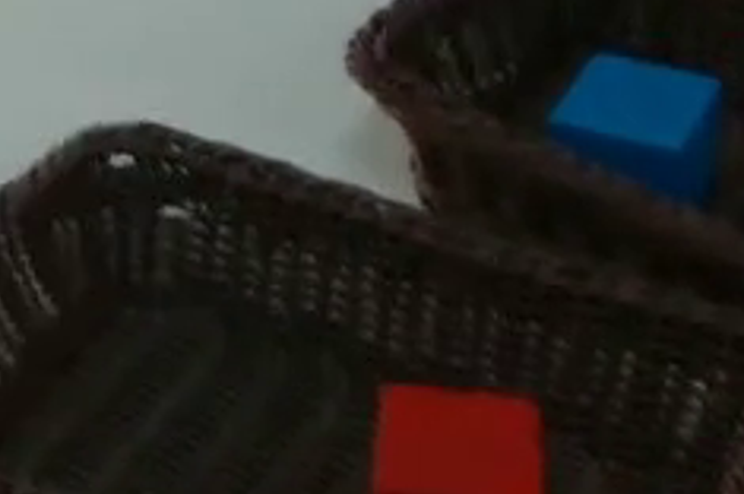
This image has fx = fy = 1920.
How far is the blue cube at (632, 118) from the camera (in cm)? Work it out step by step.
True span ≈ 5.8 cm
Opposite edges: (563, 95), (716, 146)
Span in pixels = √((716 − 563)² + (146 − 95)²) = 161 px
Distance = focal length × true span ÷ span in pixels = 1920 × 5.8 ÷ 161 = 69.2 cm
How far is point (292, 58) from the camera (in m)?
0.849
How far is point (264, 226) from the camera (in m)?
0.674
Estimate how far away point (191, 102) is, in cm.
81.9
